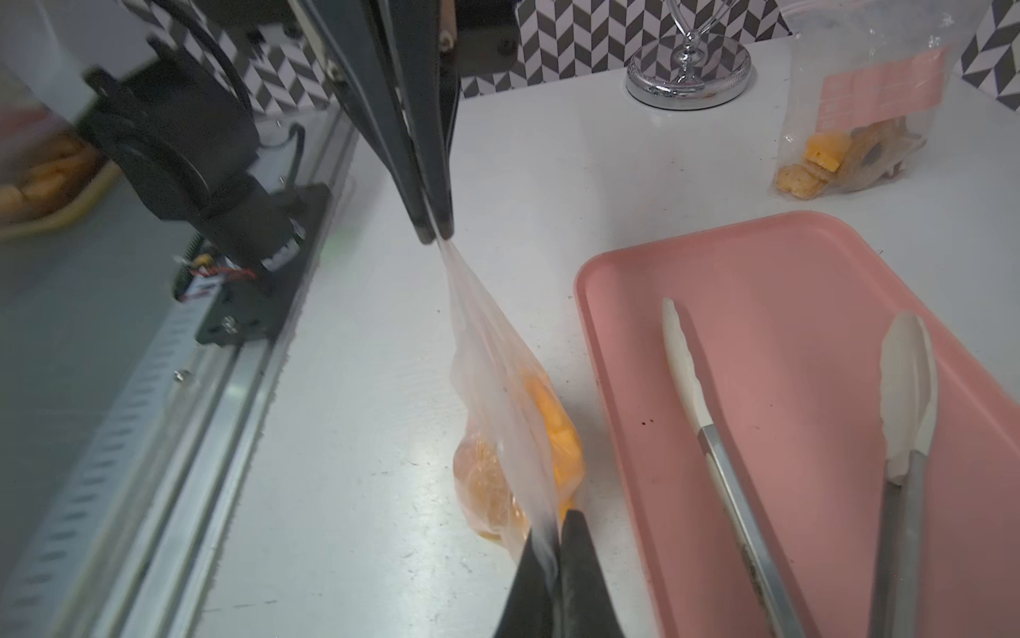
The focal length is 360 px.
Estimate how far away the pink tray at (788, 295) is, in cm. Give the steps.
True span ≈ 27.3 cm
Edge pixels: (797, 212), (797, 584)
Span in the image = 584 - 212 = 372 px
Distance = focal length · true span / span in the image = 360 · 27.3 / 372 = 26.4 cm
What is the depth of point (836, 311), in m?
0.27
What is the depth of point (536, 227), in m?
0.37
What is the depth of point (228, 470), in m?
0.23
